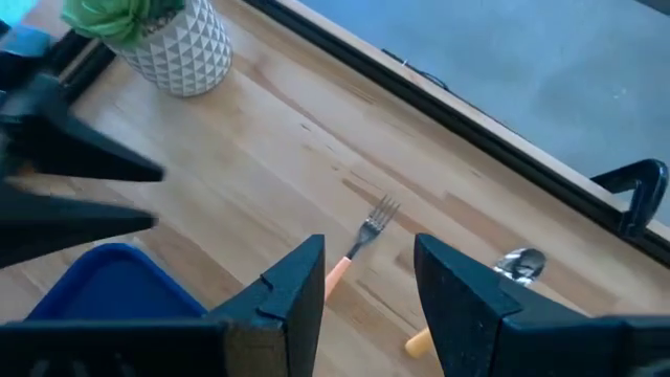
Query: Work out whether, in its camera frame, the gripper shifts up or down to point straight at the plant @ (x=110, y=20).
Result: Go up to aim at the plant @ (x=110, y=20).
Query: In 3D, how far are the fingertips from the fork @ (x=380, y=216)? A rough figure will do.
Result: Around 327 mm to the fork @ (x=380, y=216).
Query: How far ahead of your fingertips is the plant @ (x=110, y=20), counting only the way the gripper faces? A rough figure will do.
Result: Estimated 293 mm.
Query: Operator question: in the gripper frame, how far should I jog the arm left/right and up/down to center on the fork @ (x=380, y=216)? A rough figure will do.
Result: Move the gripper 39 mm right and 128 mm down.
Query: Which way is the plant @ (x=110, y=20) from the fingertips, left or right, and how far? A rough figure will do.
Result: 251 mm left, roughly.
